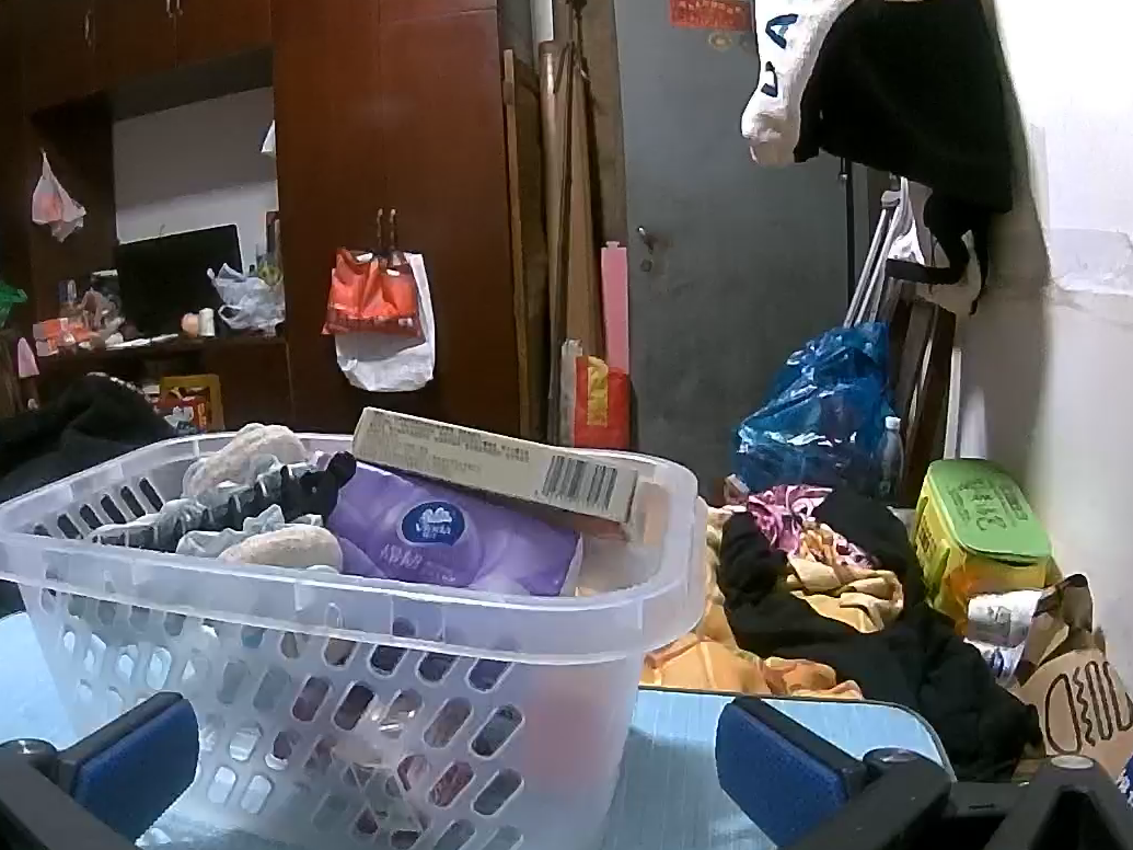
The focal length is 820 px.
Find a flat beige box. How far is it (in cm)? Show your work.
Position in the image: (500, 462)
Endpoints: (357, 425), (635, 498)
Apparent span = √((635 - 357)² + (498 - 425)²) = 287 px
Physical span ≈ 12.2 cm
Distance from the camera = focal length · physical span / apparent span = 820 · 12.2 / 287 = 34.9 cm
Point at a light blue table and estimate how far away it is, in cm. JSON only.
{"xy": [697, 742], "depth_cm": 37.3}
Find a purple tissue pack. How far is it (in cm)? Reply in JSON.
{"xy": [452, 539], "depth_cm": 32.6}
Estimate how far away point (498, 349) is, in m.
2.470
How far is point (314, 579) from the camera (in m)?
0.242
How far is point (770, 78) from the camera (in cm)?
104.2
